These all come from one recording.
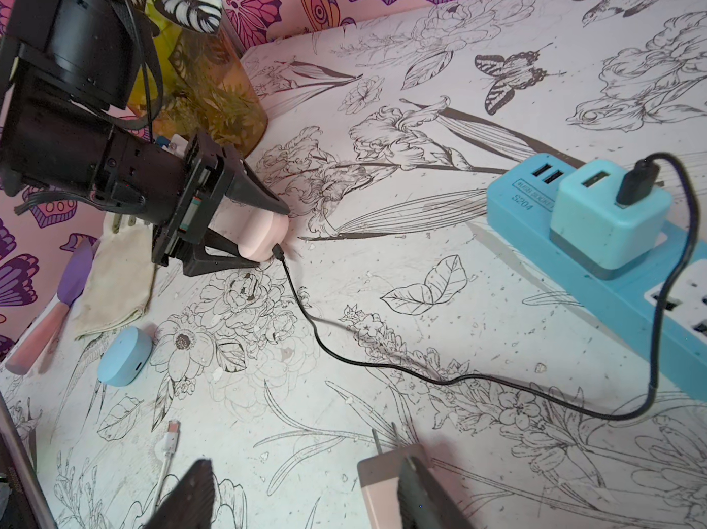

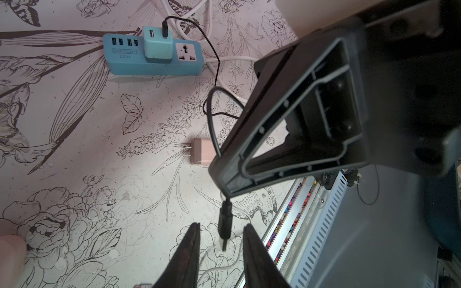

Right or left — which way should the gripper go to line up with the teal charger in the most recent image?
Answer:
left
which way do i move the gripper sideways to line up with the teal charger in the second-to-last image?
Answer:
right
